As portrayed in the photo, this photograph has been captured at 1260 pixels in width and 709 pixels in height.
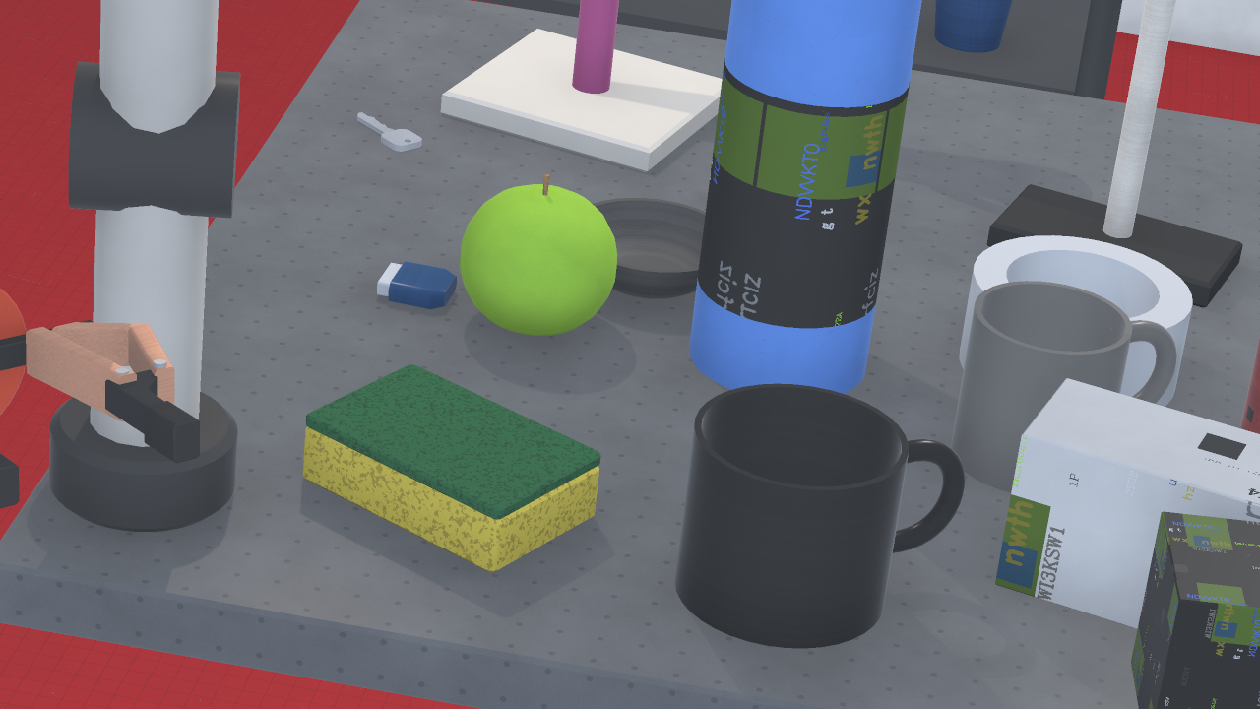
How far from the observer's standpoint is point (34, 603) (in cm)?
141.3

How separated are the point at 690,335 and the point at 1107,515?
0.965 ft

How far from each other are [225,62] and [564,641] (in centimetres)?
249.1

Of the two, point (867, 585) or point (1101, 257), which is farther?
point (1101, 257)

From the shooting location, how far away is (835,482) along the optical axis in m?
1.470

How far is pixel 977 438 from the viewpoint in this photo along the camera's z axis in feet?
5.091

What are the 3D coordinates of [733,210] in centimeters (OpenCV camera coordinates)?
(4.9, -6.8, 157.8)

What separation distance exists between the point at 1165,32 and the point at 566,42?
1.252 ft

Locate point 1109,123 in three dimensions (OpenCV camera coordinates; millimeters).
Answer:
(281, -135, 1955)

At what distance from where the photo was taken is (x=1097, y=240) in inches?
66.66

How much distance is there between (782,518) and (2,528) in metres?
1.607

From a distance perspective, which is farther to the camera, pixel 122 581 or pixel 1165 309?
pixel 1165 309

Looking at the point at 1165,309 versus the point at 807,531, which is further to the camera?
the point at 1165,309

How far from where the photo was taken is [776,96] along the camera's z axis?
5.054ft

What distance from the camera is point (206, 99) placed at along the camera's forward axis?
1372mm

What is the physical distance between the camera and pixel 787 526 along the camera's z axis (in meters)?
1.385

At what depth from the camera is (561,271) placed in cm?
160.1
